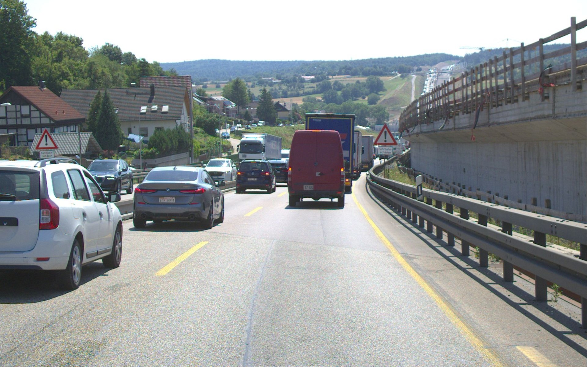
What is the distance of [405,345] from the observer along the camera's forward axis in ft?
28.8

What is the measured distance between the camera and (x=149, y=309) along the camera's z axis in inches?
426

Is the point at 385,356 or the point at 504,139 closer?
the point at 385,356

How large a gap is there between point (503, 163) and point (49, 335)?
35484 mm

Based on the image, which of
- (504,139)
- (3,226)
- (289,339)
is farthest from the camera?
(504,139)

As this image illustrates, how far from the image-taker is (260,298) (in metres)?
11.8

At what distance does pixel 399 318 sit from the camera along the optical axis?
10429 mm

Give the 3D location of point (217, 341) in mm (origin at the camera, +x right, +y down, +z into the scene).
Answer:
(-627, 1370, 8917)

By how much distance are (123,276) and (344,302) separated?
370 cm

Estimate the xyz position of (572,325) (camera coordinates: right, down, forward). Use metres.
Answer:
(2.71, 1.40, 10.12)

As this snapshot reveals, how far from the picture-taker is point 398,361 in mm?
8094

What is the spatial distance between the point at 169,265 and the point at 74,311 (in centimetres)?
473

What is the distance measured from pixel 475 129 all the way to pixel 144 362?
37108mm

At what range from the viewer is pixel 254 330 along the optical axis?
954 cm

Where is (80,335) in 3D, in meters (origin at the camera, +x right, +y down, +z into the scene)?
(-1.84, 1.35, 9.16)

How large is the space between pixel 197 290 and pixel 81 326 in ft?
9.45

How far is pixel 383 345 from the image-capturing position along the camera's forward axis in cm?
880

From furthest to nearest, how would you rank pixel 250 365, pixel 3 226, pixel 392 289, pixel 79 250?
pixel 392 289, pixel 79 250, pixel 3 226, pixel 250 365

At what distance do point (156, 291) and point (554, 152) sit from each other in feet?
77.1

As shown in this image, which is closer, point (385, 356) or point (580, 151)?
point (385, 356)

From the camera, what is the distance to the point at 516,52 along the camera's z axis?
109 feet

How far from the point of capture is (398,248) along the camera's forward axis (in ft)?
62.1

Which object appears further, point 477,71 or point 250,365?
point 477,71
